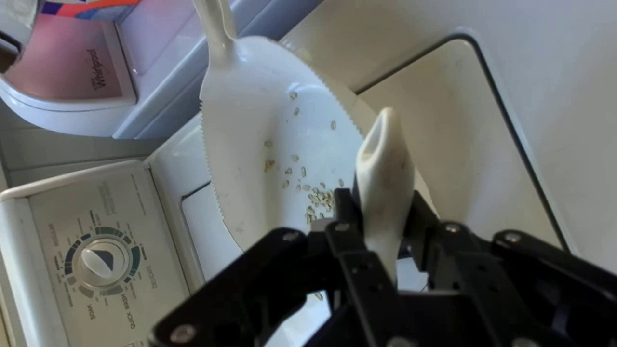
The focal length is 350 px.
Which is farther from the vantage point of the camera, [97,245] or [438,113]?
[97,245]

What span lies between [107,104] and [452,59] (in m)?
0.499

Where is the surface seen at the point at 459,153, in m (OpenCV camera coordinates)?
(0.110, -0.016, 0.262)

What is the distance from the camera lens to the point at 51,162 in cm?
74.2

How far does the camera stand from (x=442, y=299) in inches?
3.72

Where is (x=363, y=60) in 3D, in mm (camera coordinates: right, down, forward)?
(44, -98, 304)

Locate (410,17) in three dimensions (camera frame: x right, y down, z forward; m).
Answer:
(0.076, -0.121, 0.271)

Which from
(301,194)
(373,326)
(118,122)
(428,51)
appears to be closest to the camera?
(373,326)

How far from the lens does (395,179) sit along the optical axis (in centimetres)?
14.6

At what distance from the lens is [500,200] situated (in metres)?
0.248

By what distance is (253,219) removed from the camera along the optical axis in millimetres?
375

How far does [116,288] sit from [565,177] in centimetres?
52.4

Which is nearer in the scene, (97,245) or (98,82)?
(97,245)

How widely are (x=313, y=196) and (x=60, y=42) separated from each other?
0.467 m

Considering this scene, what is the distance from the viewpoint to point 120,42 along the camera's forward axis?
1.838ft

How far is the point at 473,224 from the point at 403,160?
5.80 inches

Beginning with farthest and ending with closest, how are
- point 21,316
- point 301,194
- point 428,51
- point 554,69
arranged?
point 21,316 → point 301,194 → point 428,51 → point 554,69

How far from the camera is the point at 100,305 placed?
47.5 centimetres

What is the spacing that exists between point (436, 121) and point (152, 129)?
1.788 feet

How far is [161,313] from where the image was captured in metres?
0.498

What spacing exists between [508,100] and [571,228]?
9.1 cm

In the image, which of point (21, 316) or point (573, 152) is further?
point (21, 316)

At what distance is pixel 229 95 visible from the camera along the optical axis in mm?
327
